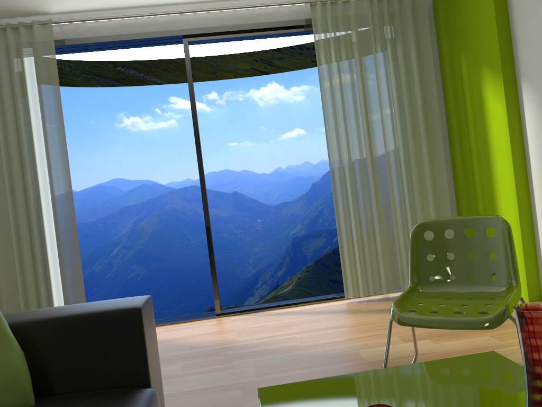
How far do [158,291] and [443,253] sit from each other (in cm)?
846

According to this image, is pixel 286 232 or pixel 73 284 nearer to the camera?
pixel 73 284

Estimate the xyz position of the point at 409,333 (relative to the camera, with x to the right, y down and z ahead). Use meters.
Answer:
(0.88, 0.82, 2.97)

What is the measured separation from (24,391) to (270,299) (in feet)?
29.4

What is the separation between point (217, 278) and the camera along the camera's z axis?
401 inches

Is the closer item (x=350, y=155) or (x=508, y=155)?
(x=508, y=155)

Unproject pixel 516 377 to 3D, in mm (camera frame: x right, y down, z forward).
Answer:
(713, 502, 1361)

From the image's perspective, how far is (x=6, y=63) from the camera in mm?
3761

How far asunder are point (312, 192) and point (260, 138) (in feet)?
5.39

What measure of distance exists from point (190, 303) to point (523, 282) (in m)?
7.72

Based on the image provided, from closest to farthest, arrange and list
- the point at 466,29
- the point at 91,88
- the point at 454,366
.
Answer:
the point at 454,366 < the point at 466,29 < the point at 91,88

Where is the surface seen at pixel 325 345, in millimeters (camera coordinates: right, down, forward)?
(343, 887, 2942)

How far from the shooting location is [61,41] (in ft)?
12.8

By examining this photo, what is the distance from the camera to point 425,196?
13.5 ft

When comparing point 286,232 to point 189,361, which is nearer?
point 189,361

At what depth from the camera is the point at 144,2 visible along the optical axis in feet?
12.4

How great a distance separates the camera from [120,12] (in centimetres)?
389

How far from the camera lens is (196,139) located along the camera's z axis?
4.05 metres

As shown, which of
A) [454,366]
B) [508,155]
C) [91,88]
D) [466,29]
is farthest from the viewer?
[91,88]

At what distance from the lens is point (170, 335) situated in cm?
362

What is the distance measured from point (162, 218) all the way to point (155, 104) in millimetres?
2437

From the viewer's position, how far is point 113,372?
1.67m

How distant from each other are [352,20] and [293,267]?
22.7 ft
